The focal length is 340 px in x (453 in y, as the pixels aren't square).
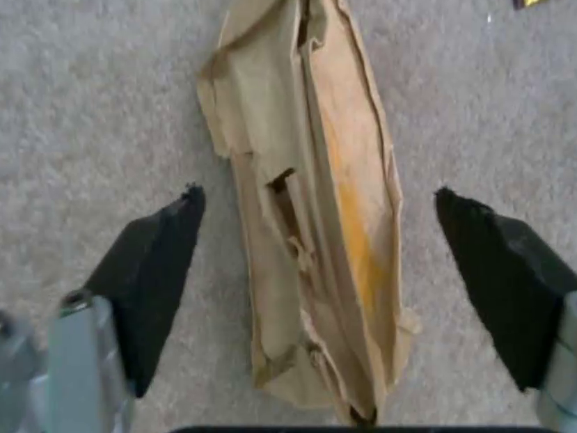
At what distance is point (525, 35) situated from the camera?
0.233m

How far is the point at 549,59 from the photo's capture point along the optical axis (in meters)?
0.235

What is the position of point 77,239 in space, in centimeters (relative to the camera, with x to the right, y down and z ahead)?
(-10.8, 0.9, 17.5)

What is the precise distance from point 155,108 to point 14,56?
0.072 metres

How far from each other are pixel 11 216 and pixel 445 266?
24.0 cm

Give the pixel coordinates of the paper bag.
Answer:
(310, 220)

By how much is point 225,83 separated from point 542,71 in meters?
0.223

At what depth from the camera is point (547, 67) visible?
0.768 ft

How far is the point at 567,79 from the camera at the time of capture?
0.775ft

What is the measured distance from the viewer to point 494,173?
0.220m

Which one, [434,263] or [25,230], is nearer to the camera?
[25,230]

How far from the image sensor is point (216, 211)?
18.8 centimetres

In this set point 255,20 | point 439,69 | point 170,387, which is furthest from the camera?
point 439,69

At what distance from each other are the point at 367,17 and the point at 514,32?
111 millimetres

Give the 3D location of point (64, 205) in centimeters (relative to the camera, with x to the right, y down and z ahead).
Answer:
(-11.5, -0.4, 17.6)

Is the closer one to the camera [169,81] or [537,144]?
[169,81]

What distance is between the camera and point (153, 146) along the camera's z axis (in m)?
0.186

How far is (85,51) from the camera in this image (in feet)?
0.602
